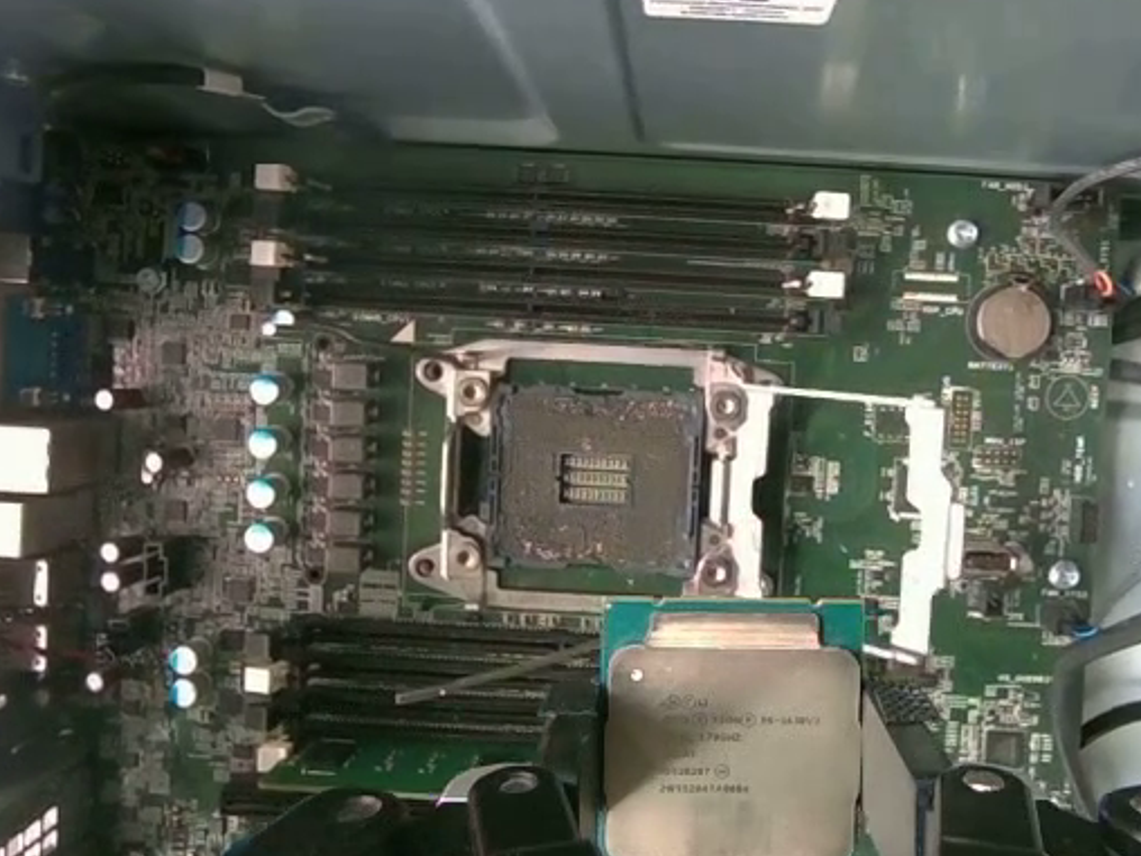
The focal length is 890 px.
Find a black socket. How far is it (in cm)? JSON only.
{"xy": [589, 475], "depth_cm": 25.0}
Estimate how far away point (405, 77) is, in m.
0.197
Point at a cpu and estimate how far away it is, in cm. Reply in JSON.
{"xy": [733, 756], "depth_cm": 14.5}
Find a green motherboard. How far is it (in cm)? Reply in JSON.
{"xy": [984, 441], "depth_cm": 25.3}
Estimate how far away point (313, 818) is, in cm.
9.6
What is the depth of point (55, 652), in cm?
24.3
